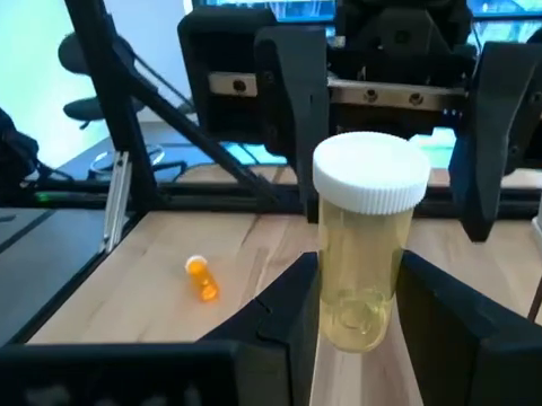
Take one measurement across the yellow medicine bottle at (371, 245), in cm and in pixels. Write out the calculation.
Physical size ≈ 6.4 cm
Opposite edges: (371, 132), (371, 347)
Size in pixels = 347 - 132 = 215 px
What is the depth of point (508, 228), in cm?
54.0
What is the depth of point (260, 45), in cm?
14.4
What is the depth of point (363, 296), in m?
0.100
